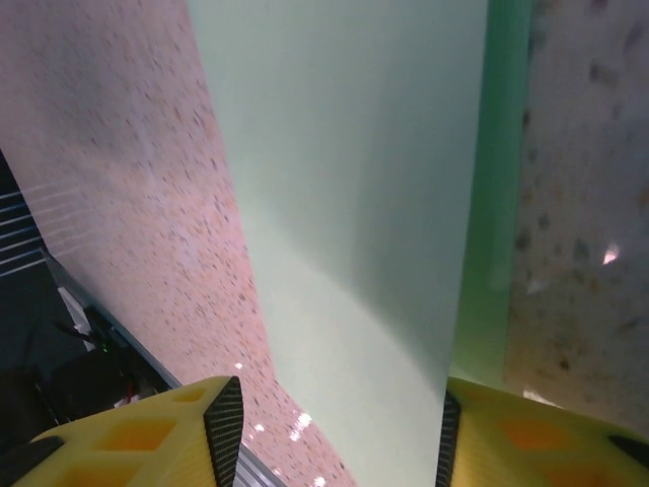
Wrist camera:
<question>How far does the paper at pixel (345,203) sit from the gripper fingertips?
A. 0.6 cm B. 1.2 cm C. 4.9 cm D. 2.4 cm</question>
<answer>C</answer>
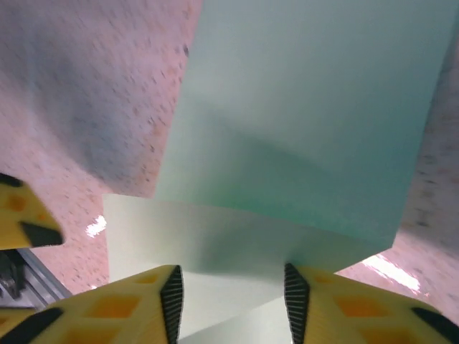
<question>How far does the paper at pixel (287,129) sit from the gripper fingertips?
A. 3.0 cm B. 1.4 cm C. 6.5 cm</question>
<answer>C</answer>
